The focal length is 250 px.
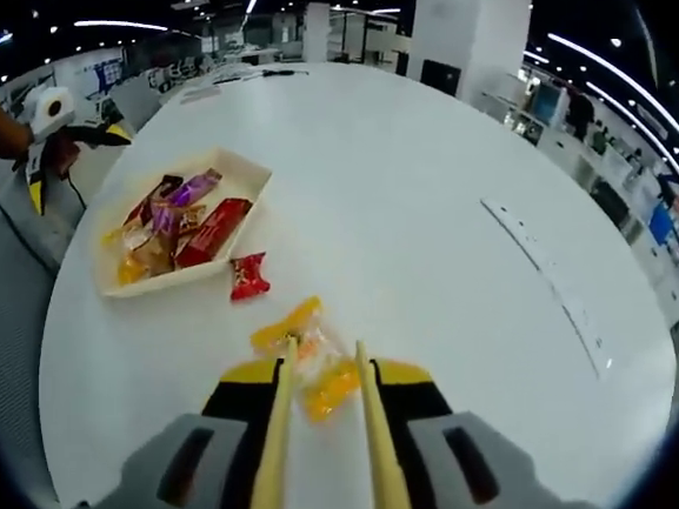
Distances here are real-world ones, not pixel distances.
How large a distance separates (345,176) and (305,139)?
130mm

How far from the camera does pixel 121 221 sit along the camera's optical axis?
0.20m

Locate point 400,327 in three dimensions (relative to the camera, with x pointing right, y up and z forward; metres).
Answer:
(0.046, -0.054, 0.175)

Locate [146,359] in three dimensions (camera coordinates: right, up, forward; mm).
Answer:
(-144, -80, 131)

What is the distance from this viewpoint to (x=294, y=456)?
4.31 inches

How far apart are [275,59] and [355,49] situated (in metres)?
2.09

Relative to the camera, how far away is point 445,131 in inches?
18.96

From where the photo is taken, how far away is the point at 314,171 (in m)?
0.30

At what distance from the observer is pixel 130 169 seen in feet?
0.99

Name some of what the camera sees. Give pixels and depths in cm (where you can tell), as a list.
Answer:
- beige tray [157, 285]: 15.1 cm
- yellow-wrapped candy [307, 370]: 14.3 cm
- red candy [246, 276]: 17.7 cm
- long flat strip [545, 281]

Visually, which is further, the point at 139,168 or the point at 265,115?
the point at 265,115

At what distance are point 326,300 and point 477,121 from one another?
30.71 inches

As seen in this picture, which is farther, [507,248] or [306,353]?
[507,248]

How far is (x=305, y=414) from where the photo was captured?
5.07 inches

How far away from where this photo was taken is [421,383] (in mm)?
82

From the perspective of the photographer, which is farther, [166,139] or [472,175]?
[166,139]

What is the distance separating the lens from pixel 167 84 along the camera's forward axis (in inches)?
149.25

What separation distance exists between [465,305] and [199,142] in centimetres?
46.2
